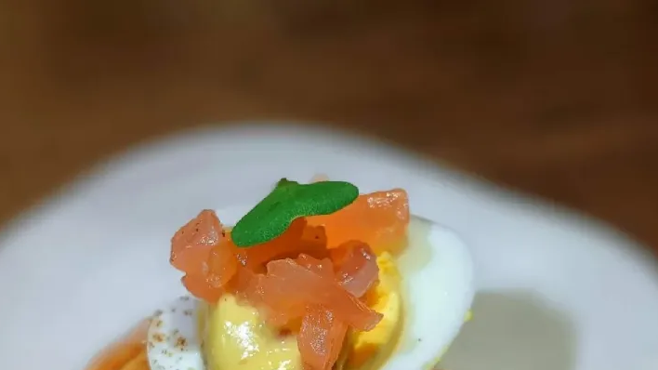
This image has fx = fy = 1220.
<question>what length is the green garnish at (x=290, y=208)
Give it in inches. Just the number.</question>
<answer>0.8</answer>
